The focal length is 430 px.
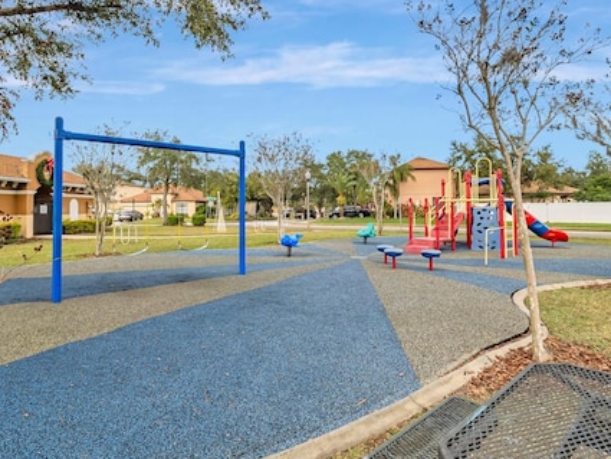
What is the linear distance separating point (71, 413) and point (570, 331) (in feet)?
18.9

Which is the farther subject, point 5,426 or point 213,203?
point 213,203

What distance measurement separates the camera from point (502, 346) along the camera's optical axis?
528 centimetres

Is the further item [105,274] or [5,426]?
[105,274]

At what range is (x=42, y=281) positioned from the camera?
9.25 metres

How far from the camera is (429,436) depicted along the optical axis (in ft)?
8.27

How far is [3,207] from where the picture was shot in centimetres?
2264

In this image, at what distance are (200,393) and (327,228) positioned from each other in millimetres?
31544

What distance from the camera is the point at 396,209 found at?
54108 mm

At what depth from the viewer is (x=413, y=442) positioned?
2494mm

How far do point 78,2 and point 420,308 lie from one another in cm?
746

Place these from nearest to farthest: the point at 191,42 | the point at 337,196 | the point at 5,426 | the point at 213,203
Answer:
1. the point at 5,426
2. the point at 191,42
3. the point at 213,203
4. the point at 337,196

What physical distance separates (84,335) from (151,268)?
6.21 meters

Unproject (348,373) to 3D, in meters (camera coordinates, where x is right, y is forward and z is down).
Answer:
(0.39, 4.28, 1.35)

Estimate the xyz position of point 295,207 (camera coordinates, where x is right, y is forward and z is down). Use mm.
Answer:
(-1797, 69019, -3647)

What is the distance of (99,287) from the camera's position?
332 inches

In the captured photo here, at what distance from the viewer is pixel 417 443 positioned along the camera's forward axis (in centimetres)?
247

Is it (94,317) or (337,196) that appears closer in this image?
(94,317)

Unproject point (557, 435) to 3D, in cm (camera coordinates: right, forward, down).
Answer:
(95, 179, 78)

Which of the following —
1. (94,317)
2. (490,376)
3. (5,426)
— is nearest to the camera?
(5,426)

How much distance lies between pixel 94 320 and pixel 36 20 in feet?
17.2

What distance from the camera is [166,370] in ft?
14.0

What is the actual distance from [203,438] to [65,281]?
747 centimetres
